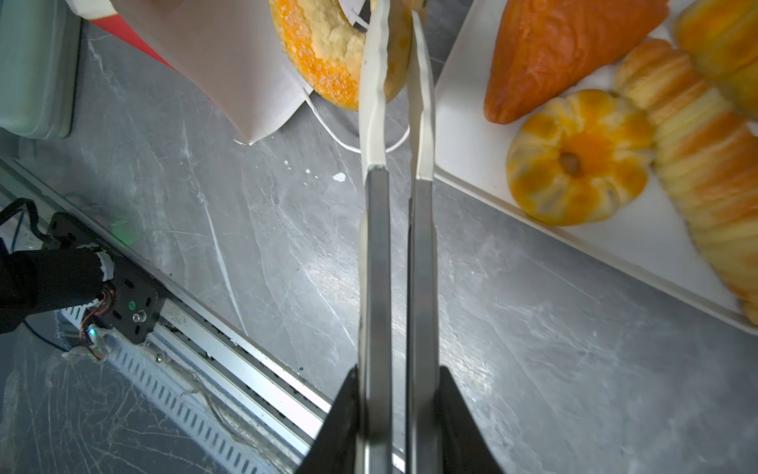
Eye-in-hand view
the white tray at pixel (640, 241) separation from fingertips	22.6 cm
